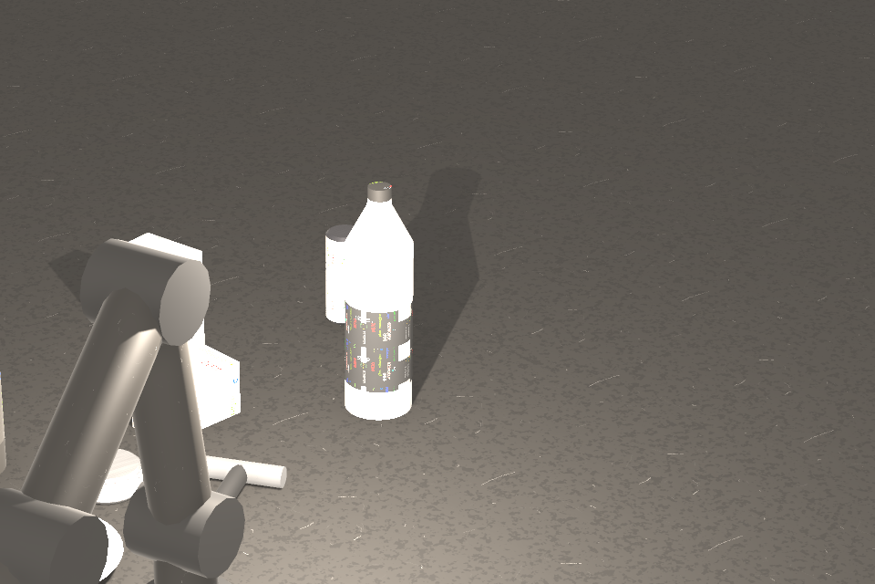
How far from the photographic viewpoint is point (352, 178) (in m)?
3.92

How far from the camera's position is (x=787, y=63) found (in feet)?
14.55

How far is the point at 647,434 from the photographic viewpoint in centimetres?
316.8

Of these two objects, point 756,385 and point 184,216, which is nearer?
point 756,385

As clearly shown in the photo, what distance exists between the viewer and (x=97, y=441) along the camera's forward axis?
2.35 meters

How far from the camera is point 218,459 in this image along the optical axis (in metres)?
3.04

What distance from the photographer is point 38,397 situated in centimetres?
323.5

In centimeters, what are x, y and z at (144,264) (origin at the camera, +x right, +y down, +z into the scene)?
(-29.7, -2.8, 248.7)

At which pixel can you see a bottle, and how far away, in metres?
[378, 310], 3.125 metres

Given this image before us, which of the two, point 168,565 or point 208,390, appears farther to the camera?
point 208,390

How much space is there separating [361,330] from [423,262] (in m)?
0.51

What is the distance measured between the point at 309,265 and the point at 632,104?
0.86 meters

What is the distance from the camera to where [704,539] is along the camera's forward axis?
2935 mm

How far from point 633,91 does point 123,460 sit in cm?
157.1

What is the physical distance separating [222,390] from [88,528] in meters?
0.90

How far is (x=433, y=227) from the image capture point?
375.1 cm

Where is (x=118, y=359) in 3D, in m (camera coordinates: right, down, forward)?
(-0.314, 0.067, 2.416)

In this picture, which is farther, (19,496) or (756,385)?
(756,385)
